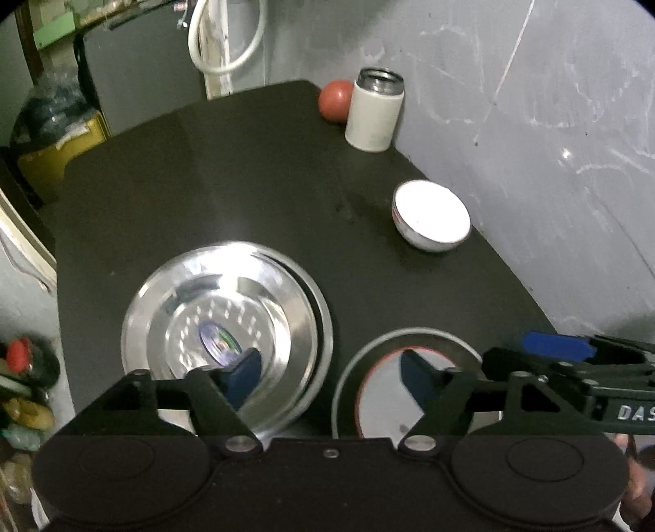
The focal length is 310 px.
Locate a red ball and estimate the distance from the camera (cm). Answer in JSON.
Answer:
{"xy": [336, 100], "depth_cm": 37.8}

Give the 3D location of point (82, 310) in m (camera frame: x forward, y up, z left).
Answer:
(0.237, -0.031, 0.255)

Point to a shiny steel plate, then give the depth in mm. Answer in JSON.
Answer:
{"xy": [225, 327], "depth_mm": 241}

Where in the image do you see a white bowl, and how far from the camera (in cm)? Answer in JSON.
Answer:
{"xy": [432, 215], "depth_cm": 30.0}

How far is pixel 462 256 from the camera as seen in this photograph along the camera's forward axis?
0.316 metres

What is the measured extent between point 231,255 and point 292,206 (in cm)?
10.5

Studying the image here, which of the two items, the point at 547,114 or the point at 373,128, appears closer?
the point at 547,114

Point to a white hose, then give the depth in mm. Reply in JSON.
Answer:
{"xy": [229, 41], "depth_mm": 542}

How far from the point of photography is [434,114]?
0.320m

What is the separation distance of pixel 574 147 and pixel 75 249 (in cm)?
53.8

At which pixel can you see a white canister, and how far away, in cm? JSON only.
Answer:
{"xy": [375, 111], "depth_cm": 33.8}

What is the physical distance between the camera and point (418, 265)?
0.994ft

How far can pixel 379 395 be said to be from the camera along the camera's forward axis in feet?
0.615

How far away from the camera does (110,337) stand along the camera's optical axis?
0.230 metres

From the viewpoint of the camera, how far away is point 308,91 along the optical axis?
1.554ft

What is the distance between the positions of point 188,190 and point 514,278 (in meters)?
0.398

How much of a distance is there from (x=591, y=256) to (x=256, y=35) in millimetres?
718

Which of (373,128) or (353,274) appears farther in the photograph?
(373,128)

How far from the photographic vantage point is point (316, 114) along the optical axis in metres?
0.431

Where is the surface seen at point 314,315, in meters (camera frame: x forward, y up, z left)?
(0.233, -0.027, 0.013)

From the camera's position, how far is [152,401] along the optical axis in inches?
2.80

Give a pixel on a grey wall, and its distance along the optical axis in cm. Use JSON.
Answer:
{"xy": [532, 143], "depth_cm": 22.9}

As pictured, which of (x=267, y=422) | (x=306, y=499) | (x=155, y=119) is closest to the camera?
(x=306, y=499)
